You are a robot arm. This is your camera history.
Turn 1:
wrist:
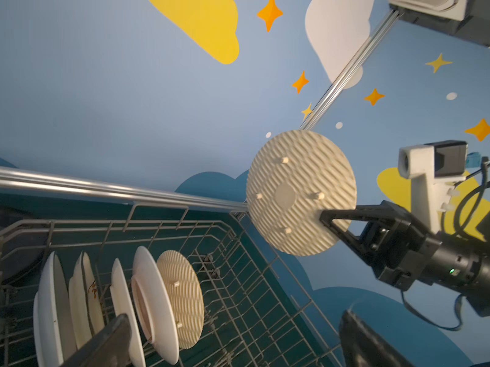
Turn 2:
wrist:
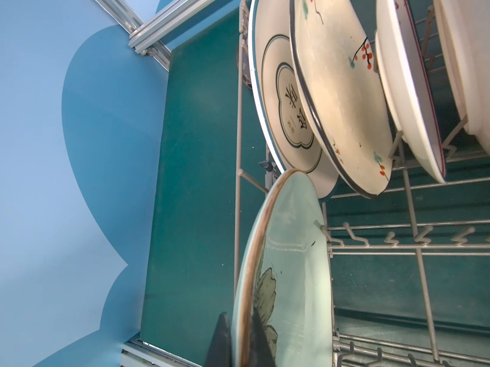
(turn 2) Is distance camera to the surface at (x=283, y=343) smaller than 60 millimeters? no
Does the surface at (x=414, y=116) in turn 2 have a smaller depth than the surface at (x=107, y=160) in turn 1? yes
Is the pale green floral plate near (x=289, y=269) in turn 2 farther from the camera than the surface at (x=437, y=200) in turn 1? no
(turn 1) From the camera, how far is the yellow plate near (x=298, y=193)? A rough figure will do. approx. 290 millimeters
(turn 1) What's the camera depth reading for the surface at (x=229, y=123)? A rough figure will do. approx. 692 millimeters
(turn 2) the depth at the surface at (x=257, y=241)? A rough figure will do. approx. 88 millimeters
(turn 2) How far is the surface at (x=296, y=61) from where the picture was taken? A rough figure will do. approx. 150 millimeters
